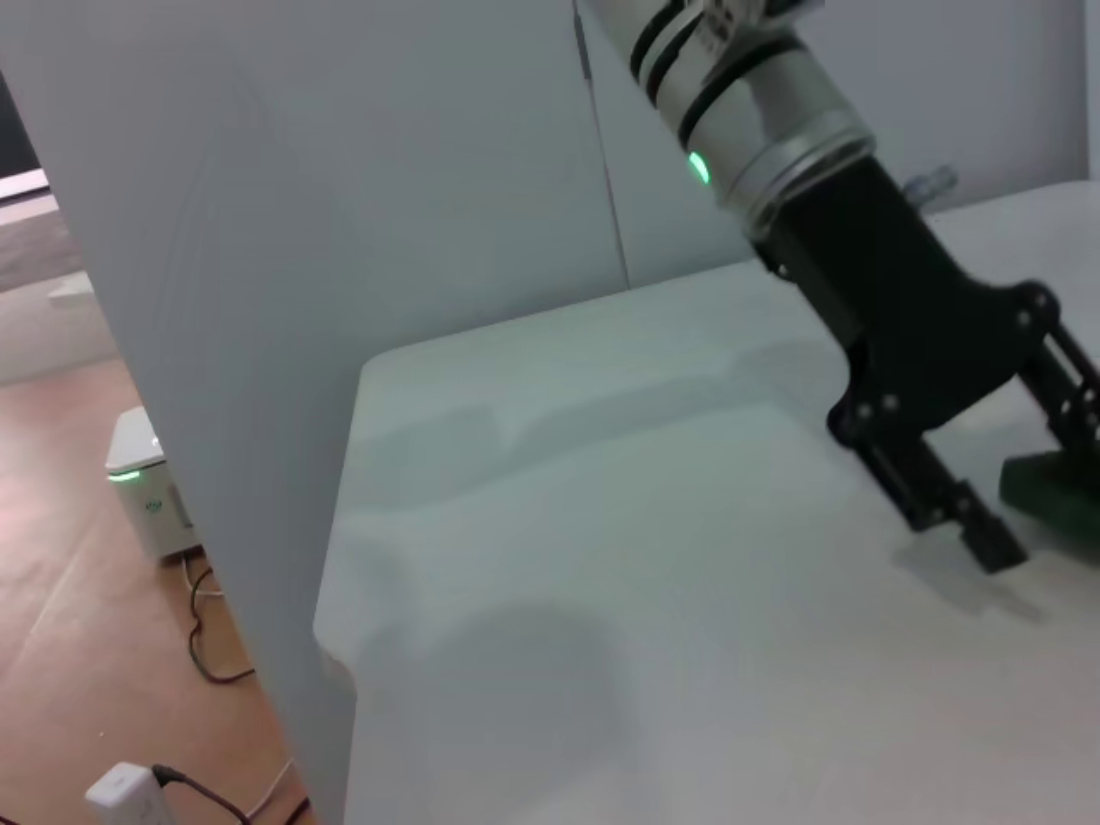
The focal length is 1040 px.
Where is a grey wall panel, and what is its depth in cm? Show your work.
Location: (310, 260)
Opposite edges: (153, 419), (613, 223)
Apparent span = sqrt((613 - 153)**2 + (419 - 223)**2) = 500 px
Physical span ~ 35.9 cm
Depth = focal length * physical span / apparent span = 1040 * 35.9 / 500 = 74.7 cm
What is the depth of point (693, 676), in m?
0.370
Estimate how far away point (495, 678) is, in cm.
38.8
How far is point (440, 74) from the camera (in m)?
0.680
